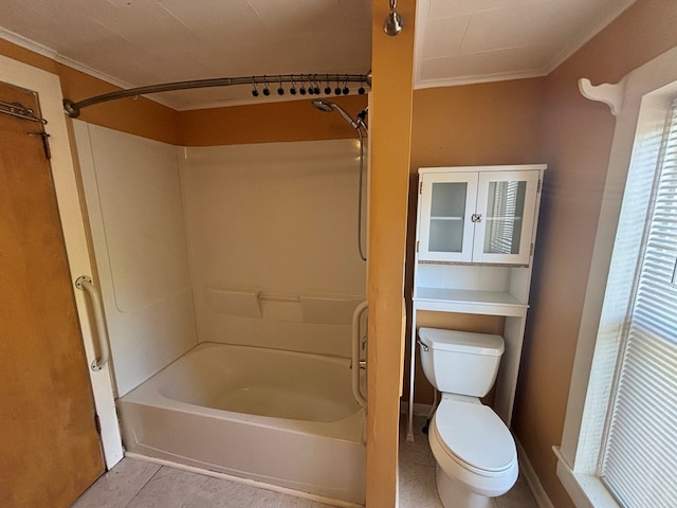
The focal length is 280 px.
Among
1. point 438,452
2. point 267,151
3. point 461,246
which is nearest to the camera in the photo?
point 438,452

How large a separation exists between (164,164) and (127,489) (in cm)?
198

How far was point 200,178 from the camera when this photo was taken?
7.01 feet

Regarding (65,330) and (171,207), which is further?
(171,207)

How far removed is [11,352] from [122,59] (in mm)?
1462

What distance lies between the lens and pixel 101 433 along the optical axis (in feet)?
5.22

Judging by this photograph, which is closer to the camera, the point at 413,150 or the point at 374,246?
the point at 374,246

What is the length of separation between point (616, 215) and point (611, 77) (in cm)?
54

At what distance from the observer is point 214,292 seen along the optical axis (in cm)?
224

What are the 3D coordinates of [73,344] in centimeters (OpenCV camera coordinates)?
(-138, 47, 146)

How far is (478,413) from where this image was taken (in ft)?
4.95

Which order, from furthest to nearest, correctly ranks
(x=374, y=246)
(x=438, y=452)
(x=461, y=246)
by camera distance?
1. (x=461, y=246)
2. (x=438, y=452)
3. (x=374, y=246)

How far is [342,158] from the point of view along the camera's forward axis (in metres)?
1.90

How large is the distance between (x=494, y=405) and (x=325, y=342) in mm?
1227

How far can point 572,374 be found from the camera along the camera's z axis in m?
1.23

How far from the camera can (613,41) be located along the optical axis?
107cm

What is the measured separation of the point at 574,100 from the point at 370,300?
1.32m

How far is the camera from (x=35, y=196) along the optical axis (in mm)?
1276

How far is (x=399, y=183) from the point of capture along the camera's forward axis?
96cm

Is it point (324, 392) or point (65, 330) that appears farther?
point (324, 392)

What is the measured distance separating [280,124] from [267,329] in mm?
1548

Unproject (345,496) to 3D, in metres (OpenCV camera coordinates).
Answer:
(0.03, 1.22, 1.41)

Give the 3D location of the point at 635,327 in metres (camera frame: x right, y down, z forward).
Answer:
(1.11, 0.27, 1.05)
